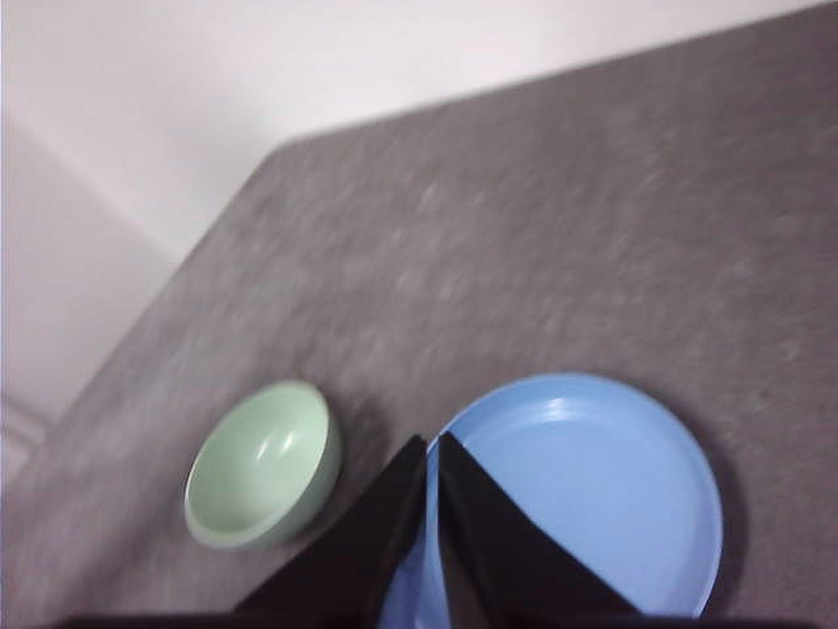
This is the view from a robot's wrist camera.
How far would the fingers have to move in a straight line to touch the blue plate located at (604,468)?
28.9 cm

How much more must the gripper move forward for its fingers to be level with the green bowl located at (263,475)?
33.5 cm

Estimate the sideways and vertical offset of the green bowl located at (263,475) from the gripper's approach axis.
left 14.7 cm / down 25.3 cm

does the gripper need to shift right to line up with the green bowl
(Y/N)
N

